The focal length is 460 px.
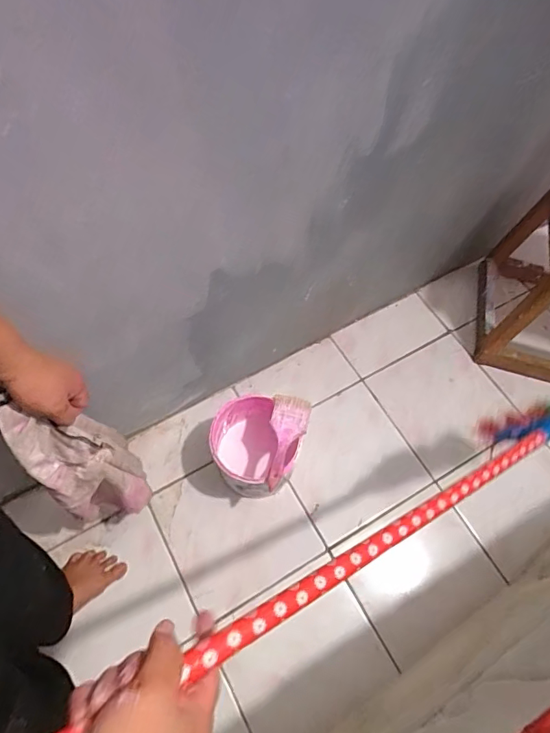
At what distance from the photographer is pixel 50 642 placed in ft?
2.570

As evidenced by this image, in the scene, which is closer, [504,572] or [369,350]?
[504,572]

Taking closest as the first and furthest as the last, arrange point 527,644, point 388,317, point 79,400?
point 79,400 → point 527,644 → point 388,317

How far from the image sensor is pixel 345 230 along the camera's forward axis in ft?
2.694

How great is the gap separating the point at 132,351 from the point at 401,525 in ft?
1.625

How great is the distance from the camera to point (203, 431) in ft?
3.343

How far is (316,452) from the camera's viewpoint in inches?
40.75

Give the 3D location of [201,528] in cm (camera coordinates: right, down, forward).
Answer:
(-15.3, 33.7, 95.4)

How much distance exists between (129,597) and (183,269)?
635 mm

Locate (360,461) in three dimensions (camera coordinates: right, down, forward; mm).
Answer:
(190, 211, 1018)

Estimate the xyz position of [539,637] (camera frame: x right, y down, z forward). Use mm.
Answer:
(349, 358, 606)

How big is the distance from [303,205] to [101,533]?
749mm

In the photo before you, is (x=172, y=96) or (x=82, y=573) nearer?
(x=172, y=96)

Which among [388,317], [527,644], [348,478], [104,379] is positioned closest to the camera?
[527,644]

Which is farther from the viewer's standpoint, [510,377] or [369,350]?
[369,350]

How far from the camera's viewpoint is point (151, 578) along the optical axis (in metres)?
0.893

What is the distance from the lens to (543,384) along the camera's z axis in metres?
1.084

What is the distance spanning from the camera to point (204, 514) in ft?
3.172

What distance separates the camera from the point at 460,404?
109.1 cm

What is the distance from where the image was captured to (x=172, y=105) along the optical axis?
14.00 inches

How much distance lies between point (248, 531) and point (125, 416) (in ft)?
1.140

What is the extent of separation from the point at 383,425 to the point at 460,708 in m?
0.558

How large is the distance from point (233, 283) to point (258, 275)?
4.5cm
